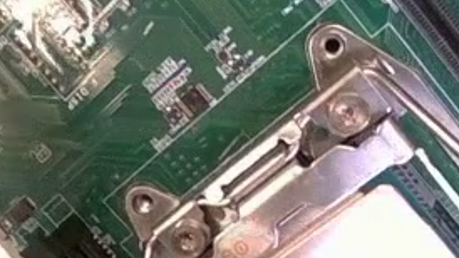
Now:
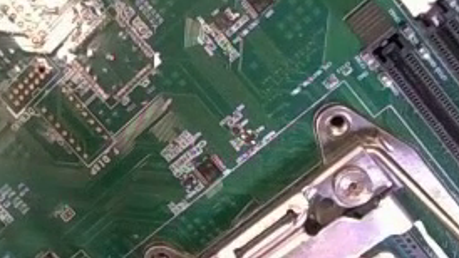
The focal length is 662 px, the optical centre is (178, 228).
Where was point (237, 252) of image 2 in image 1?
[224, 188]
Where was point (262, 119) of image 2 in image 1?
[250, 43]
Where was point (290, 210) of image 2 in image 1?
[281, 140]
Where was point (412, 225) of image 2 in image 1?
[414, 154]
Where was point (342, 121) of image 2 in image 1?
[337, 43]
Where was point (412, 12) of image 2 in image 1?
out of view
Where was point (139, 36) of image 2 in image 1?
out of view
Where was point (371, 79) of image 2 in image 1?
out of view
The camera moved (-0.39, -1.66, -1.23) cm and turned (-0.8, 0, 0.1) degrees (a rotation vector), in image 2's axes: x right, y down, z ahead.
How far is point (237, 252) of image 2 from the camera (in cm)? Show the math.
Same point in image 1: (224, 188)
Lens distortion: small
Without the rotation = (224, 188) rotated by (0.8, 0, -0.1) degrees = (224, 179)
Parallax in y = 179 - 252 = -73 px
Pixels from centre = 179 - 228 = -49 px
Depth = (focal length · move down - pixels from centre · move ahead) / parallax = (662 · (-1.66) - (-49) · (-1.23)) / (-73) = (-1098.92 - 60.27) / (-73) = -1159.19 / (-73) = 15.9 cm
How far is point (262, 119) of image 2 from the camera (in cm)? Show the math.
Same point in image 1: (250, 43)
Lens distortion: small
Without the rotation = (250, 43) rotated by (0.8, 0, -0.1) degrees = (250, 33)
Parallax in y = 33 - 119 = -86 px
Pixels from centre = 33 - 228 = -195 px
Depth = (focal length · move down - pixels from centre · move ahead) / parallax = (662 · (-1.66) - (-195) · (-1.23)) / (-86) = (-1098.92 - 239.85) / (-86) = -1338.77 / (-86) = 15.6 cm
